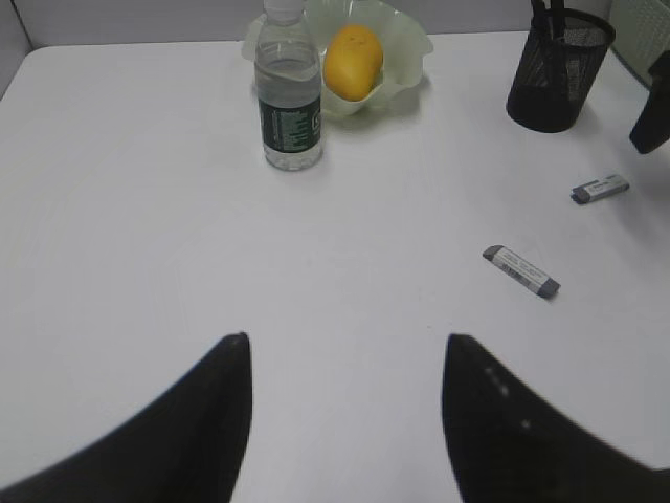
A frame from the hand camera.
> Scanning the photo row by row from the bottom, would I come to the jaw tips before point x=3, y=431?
nope
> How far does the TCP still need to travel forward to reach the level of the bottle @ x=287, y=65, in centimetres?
~35 centimetres
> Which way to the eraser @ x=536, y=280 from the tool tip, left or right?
right
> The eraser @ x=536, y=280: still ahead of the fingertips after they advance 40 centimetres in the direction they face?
nope
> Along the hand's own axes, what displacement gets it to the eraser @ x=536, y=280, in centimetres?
16 centimetres to the right, 11 centimetres down, 28 centimetres forward
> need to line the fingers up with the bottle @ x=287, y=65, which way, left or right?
left
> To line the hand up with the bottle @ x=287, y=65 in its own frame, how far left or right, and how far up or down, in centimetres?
4 centimetres to the left, 5 centimetres up
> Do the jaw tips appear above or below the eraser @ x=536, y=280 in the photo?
below
